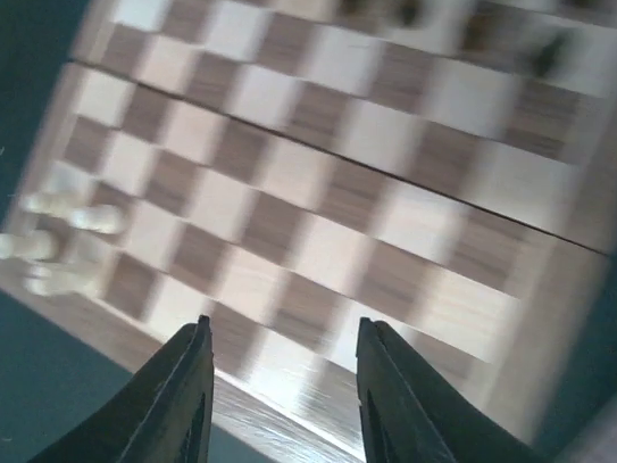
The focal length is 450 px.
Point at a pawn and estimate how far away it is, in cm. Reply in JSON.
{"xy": [103, 218], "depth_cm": 23.0}
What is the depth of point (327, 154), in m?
0.211
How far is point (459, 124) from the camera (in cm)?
19.5
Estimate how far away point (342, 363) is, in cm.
20.0
